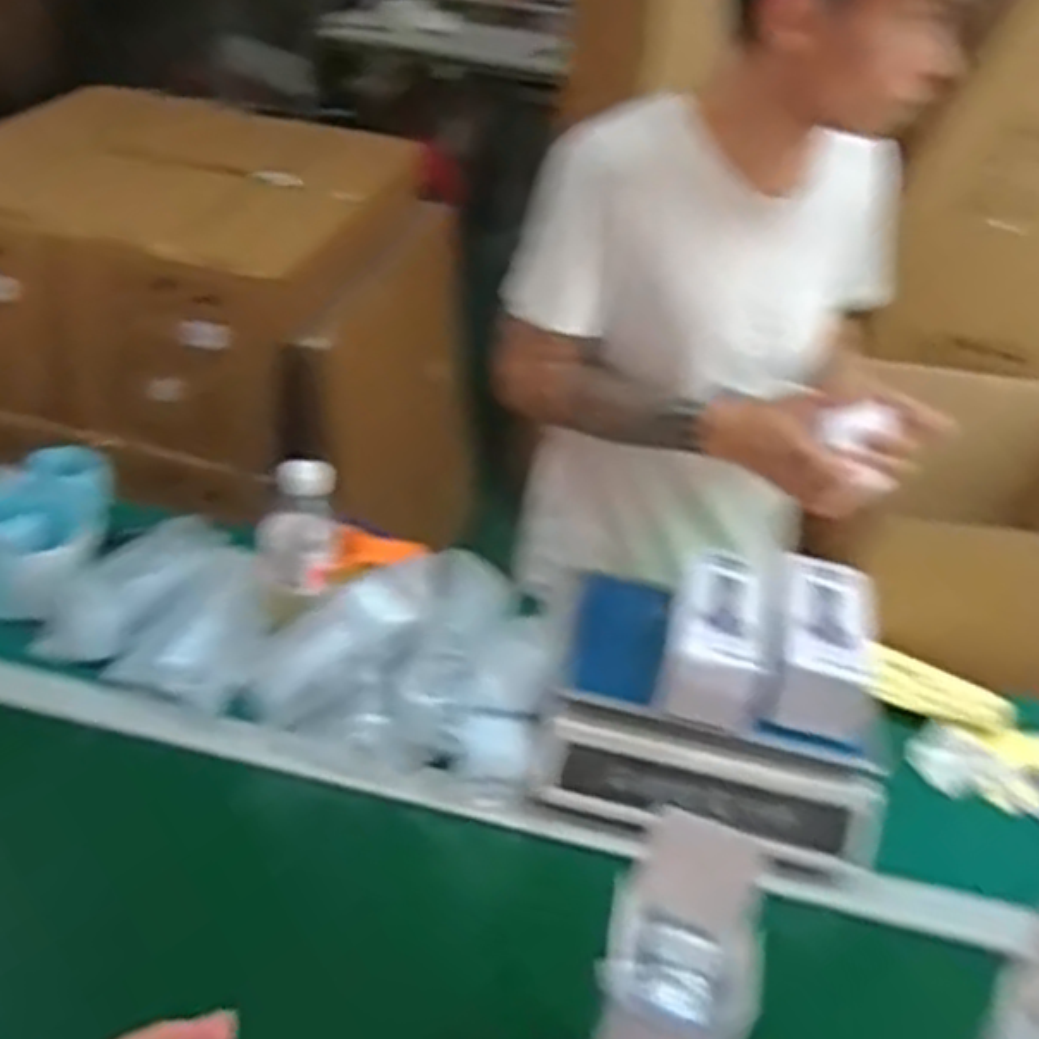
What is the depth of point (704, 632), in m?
0.993
